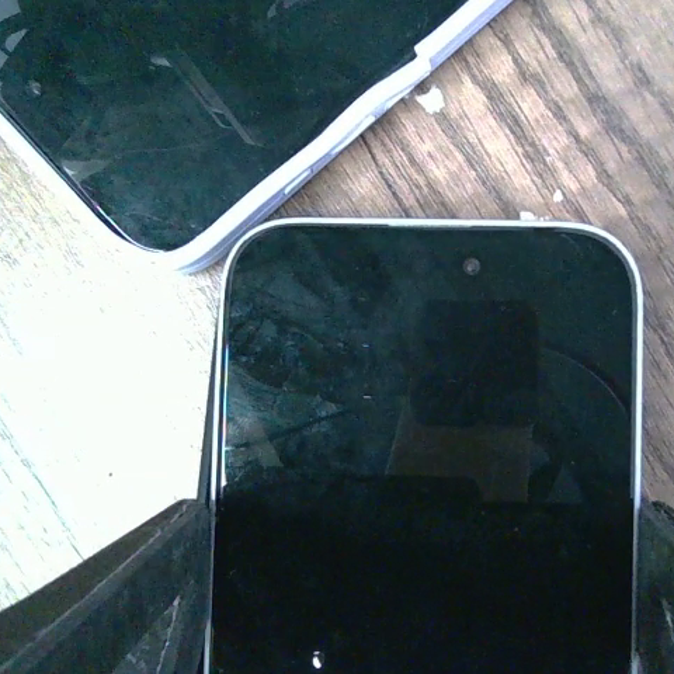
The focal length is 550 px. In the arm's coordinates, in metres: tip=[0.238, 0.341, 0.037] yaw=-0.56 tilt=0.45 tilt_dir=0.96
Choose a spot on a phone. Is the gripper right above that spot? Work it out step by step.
Phone: pixel (421, 423)
Where the gripper would land: (420, 534)
Offset right in the picture: about 0.000 m
Offset up in the picture: about 0.020 m
Picture right, in the arm's axes = (cos(yaw), sin(yaw)) = (cos(-0.56), sin(-0.56)) = (0.847, -0.531)
Picture up, in the arm's axes = (-sin(yaw), cos(yaw)) = (0.531, 0.847)
Move = offset right * picture right + offset up * picture up = 0.000 * (0.847, -0.531) + 0.020 * (0.531, 0.847) = (0.011, 0.017) m
Goal = tip + move = (0.238, 0.341) + (0.011, 0.017) = (0.249, 0.358) m
Length of the move = sqrt(0.011^2 + 0.017^2) = 0.02025 m
Lined up (within 0.02 m)? 0.02025 >= 0.02, so no
